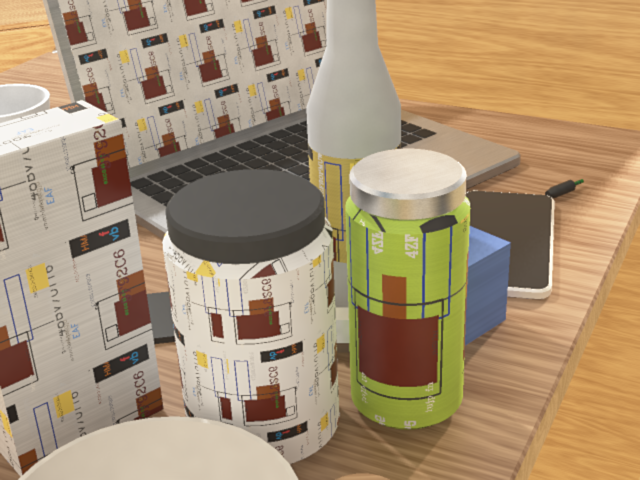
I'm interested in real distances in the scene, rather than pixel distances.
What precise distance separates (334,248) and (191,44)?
30.9 centimetres

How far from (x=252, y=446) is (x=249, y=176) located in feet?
0.459

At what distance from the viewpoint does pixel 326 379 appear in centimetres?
51.1

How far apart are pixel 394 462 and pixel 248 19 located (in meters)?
0.498

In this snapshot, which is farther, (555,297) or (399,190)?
(555,297)

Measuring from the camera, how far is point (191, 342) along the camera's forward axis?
1.600ft

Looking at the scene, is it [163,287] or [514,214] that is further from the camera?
[514,214]

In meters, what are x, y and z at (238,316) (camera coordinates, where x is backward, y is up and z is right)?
(-0.466, -0.037, -0.039)

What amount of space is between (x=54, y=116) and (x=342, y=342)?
225 mm

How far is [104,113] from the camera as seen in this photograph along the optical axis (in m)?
0.489

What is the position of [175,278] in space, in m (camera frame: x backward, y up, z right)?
(-0.476, -0.019, -0.072)

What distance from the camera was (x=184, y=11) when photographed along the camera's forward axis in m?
0.843

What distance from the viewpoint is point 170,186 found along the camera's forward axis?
0.811 metres

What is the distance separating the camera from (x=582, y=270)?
2.263 ft

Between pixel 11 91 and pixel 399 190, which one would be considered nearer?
pixel 399 190

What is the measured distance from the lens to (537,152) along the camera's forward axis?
0.874m

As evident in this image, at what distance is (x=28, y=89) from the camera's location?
0.794 meters
